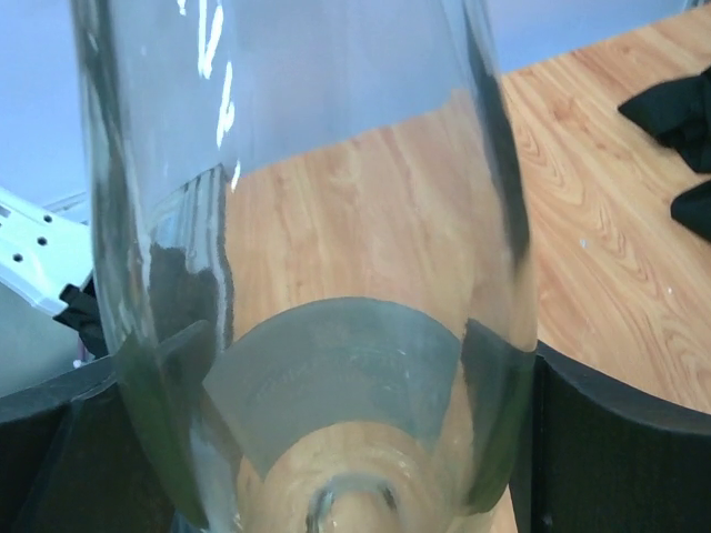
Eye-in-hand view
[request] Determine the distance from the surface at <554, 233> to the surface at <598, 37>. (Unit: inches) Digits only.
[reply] 14.6
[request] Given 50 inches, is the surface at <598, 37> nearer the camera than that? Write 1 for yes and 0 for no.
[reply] 1
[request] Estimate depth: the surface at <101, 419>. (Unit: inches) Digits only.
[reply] 3.4
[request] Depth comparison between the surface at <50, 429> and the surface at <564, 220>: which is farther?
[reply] surface at <564, 220>
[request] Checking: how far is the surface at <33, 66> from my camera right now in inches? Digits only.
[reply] 21.3
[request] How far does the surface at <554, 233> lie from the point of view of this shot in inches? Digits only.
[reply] 18.3
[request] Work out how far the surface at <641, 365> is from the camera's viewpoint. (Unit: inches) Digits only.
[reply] 14.8
